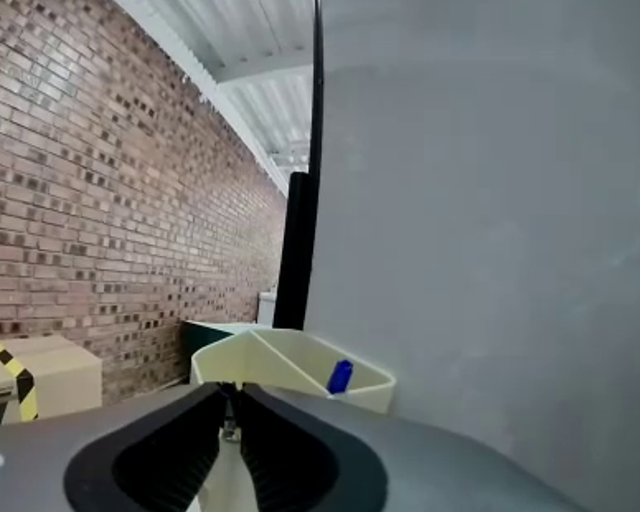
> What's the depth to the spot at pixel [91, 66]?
0.701 m
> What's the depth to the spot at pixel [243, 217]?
2.560 m
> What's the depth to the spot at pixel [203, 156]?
1.759 m
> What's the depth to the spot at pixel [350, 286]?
0.199 m
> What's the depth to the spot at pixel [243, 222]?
2.568 m
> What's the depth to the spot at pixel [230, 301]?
2.363 m
